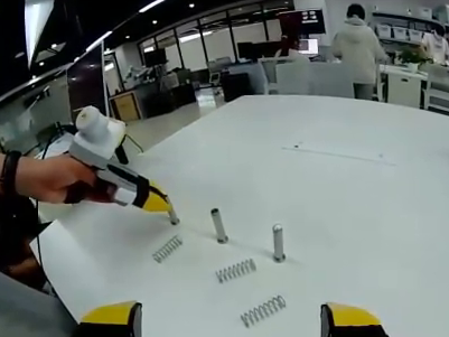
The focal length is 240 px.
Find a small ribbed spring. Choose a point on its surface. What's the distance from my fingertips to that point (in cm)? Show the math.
Where the fingertips would meet: at (234, 313), depth: about 12.5 cm
Small ribbed spring: at (176, 241), depth: about 37.6 cm
Ahead = object depth - fingertip depth = 37.6 - 12.5 = 25.1 cm
Right of the fingertips: about -8.6 cm
Down from the fingertips: about -0.3 cm
Total distance = sqrt(ahead^2 + right^2 + down^2) = sqrt(25.1^2 + (-8.6)^2 + (-0.3)^2) = 26.5 cm
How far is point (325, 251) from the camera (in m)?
0.30
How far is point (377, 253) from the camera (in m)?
0.27
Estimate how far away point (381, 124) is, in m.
0.62
